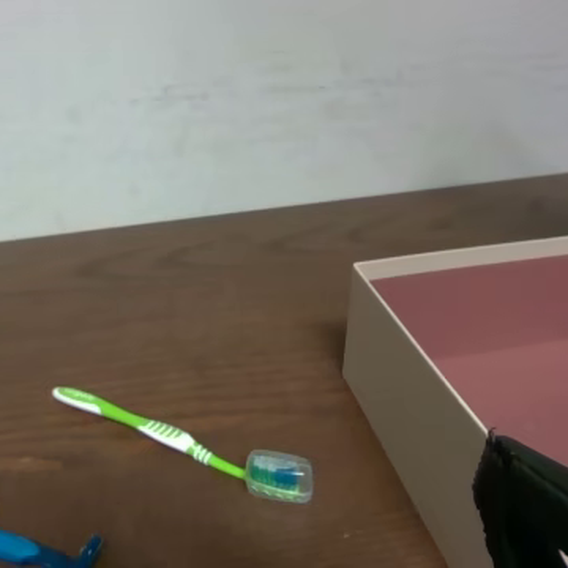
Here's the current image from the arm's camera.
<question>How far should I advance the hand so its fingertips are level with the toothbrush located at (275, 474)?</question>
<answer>approx. 13.3 cm</answer>
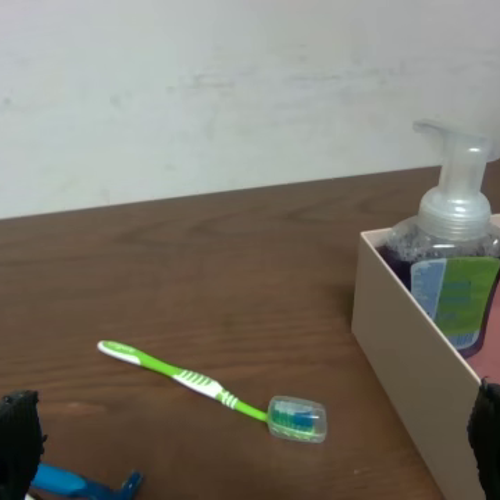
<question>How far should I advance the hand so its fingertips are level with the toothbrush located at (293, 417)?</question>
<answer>approx. 13.4 cm</answer>
